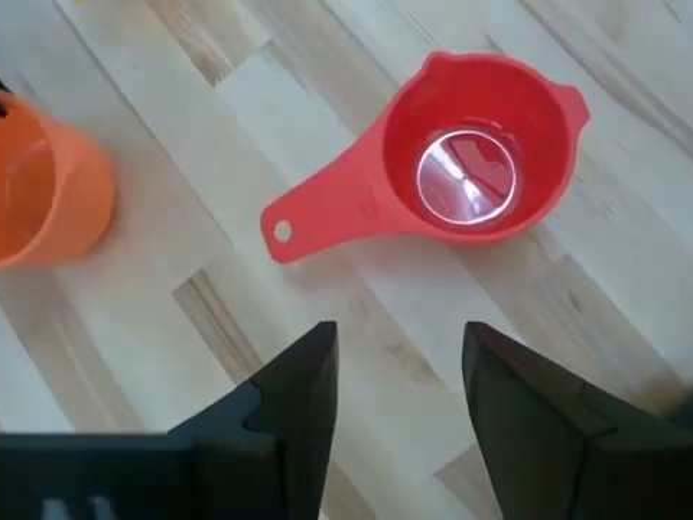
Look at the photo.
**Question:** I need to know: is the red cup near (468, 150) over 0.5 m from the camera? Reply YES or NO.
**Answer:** NO.

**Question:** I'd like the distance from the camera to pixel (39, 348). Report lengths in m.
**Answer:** 0.269 m.

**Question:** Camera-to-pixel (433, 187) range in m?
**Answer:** 0.234 m.

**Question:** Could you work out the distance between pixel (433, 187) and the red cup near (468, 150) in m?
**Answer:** 0.025 m.

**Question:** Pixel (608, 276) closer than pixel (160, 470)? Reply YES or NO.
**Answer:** NO.

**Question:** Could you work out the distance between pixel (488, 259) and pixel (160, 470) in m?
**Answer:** 0.215 m.

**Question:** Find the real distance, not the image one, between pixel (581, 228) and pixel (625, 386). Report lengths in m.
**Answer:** 0.076 m.

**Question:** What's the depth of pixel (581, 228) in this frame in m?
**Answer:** 0.226 m.

